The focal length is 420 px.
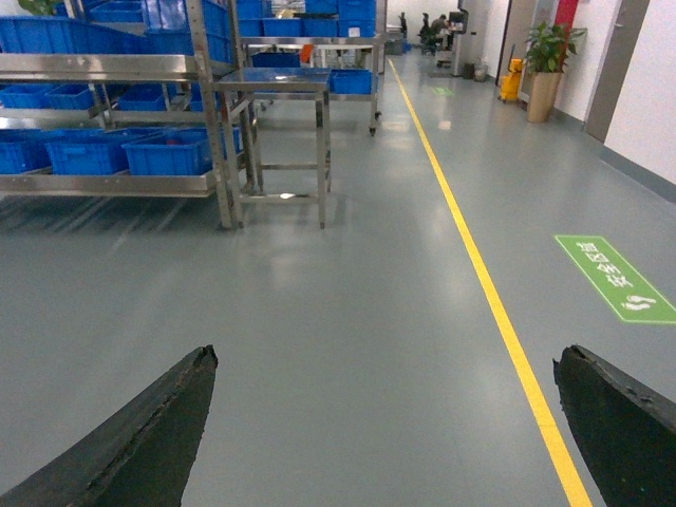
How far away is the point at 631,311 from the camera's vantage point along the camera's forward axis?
1.778 meters

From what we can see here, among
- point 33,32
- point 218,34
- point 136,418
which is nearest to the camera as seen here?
point 136,418

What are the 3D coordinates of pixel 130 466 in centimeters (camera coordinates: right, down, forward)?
(-3.3, 3.2, 6.6)

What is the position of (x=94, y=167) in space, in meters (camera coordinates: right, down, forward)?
(-1.268, -0.486, 2.141)

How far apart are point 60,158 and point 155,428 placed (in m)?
2.545

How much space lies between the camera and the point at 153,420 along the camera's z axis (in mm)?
73

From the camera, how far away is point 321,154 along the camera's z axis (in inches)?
86.30

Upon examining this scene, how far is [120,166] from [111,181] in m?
0.135

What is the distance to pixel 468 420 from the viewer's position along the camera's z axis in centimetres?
128.9

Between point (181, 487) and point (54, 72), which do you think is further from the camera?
point (54, 72)

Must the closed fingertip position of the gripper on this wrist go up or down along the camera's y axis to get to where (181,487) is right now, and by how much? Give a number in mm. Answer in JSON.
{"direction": "down", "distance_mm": 23}

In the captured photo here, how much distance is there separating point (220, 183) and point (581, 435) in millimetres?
2306

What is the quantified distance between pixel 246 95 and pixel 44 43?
37.82 inches

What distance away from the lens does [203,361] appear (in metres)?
0.092

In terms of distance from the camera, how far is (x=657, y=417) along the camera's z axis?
0.076 m

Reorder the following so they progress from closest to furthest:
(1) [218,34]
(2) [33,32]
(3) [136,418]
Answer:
(3) [136,418] → (2) [33,32] → (1) [218,34]

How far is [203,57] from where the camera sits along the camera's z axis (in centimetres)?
191.6

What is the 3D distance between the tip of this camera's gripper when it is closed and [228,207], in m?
2.346

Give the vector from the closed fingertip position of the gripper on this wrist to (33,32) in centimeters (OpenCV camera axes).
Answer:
(-136.1, -102.7, 174.1)

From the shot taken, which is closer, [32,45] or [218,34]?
[32,45]

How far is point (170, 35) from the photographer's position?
2.199 m

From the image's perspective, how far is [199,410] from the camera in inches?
3.54

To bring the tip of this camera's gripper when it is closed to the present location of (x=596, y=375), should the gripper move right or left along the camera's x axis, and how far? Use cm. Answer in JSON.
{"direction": "right", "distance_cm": 4.4}

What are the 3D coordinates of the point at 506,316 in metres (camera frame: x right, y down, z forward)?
(0.659, 0.218, 1.736)

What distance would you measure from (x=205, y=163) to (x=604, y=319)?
2011 mm

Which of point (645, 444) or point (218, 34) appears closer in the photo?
point (645, 444)

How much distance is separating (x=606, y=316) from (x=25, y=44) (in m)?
2.748
